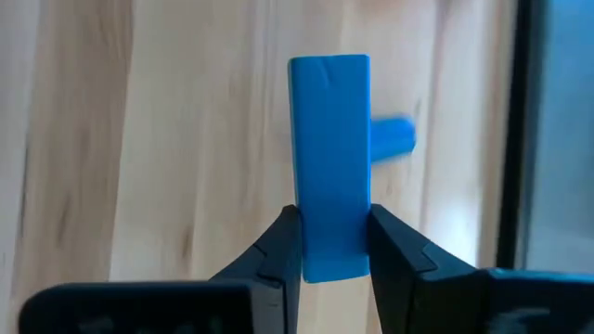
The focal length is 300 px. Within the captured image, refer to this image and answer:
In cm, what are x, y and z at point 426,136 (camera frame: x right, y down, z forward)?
(10.5, -2.6, 25.6)

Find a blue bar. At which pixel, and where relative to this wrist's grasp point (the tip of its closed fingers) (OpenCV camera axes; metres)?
(330,162), offset (-0.002, -0.020, -0.012)

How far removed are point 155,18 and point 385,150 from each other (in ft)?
0.554

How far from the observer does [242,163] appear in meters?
0.200

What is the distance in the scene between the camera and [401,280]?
2.64 inches

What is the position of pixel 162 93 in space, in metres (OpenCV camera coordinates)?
(-0.085, -0.045, 0.181)

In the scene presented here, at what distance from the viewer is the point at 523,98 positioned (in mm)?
282

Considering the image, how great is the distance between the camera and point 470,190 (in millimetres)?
275

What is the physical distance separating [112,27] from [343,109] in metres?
0.157

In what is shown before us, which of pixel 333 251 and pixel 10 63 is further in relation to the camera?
pixel 10 63

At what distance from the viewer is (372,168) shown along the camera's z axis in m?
0.237

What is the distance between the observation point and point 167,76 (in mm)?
182

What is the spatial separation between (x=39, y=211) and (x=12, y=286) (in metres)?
0.040

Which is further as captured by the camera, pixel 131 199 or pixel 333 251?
pixel 131 199

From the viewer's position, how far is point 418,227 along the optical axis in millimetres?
254

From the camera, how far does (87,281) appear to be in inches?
6.84

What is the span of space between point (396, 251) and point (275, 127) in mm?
149

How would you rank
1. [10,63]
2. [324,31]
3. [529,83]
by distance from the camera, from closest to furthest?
1. [10,63]
2. [324,31]
3. [529,83]
